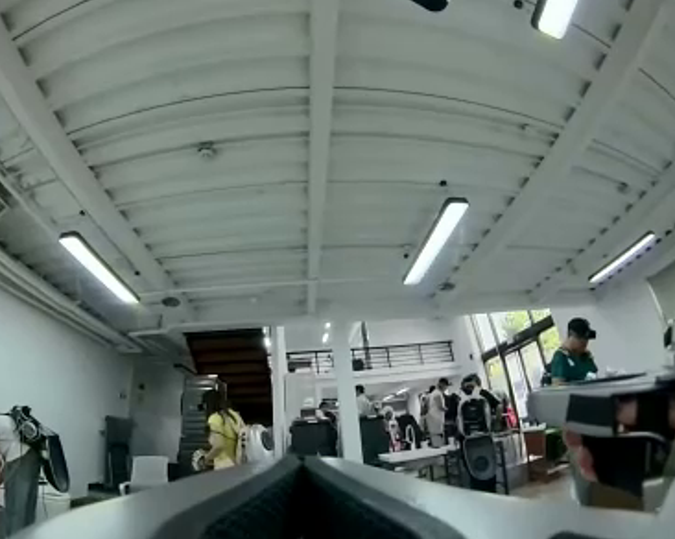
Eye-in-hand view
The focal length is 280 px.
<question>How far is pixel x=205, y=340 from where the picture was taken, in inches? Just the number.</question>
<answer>156.1</answer>
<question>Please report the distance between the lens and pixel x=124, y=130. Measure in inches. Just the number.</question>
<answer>56.9</answer>
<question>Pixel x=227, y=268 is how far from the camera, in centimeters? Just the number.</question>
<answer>294.3</answer>
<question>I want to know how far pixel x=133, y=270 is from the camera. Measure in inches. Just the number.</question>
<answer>102.6</answer>
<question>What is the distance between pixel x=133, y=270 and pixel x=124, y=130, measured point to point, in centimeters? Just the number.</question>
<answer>172.9</answer>
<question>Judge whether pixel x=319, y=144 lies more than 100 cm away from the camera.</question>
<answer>Yep.</answer>
